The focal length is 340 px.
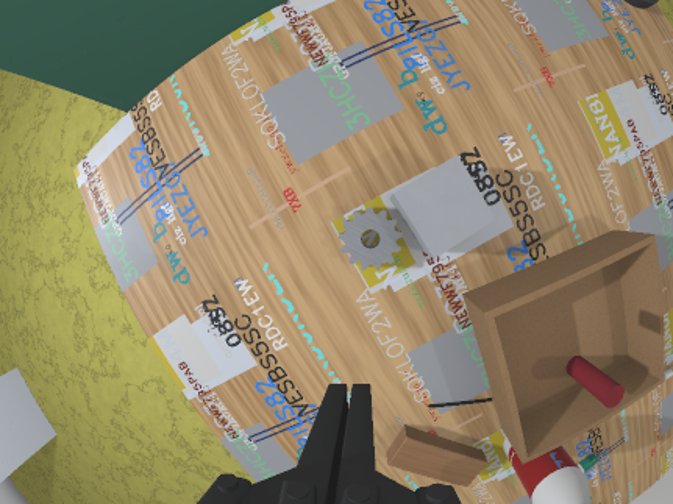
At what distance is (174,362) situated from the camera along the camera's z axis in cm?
27.7

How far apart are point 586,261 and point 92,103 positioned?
182.5 cm

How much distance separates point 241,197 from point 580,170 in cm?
27.8

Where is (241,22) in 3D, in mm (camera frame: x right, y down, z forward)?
(-147, -330, 398)

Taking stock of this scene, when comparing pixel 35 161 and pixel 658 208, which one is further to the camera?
pixel 35 161

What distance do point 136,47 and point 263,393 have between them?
0.434m

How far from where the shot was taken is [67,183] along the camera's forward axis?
1255mm

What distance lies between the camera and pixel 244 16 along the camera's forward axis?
1.272ft

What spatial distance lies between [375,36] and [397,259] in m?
0.181

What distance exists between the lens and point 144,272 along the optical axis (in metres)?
0.270

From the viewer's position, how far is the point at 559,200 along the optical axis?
22.8 cm

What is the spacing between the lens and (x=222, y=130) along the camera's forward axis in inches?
9.87

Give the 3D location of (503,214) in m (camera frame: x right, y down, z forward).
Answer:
(0.127, -0.031, 0.235)

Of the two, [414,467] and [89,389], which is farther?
[89,389]

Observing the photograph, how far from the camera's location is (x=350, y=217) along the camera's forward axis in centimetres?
24.8

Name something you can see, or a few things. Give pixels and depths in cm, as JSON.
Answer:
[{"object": "bin", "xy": [566, 330], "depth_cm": 23.5}, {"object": "plug", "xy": [587, 462], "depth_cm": 23.7}, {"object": "cylinder", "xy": [595, 381], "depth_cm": 19.3}, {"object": "bottle", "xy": [558, 490], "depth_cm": 16.1}, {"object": "cube", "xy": [442, 208], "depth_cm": 19.5}, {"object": "block", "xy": [436, 456], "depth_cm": 24.0}]

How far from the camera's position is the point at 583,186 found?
22.4 cm
